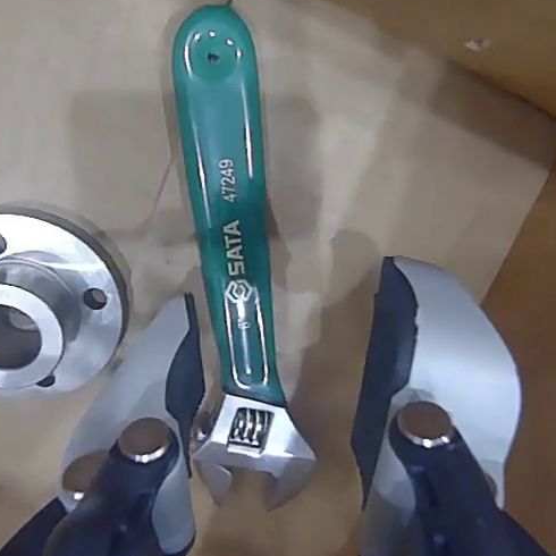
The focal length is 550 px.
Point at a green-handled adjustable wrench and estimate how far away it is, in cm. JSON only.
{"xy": [217, 84], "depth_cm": 13.2}
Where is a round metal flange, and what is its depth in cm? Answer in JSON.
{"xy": [20, 304], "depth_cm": 13.8}
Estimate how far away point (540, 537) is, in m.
0.137
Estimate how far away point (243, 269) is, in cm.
15.1
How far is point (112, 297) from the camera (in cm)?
15.1
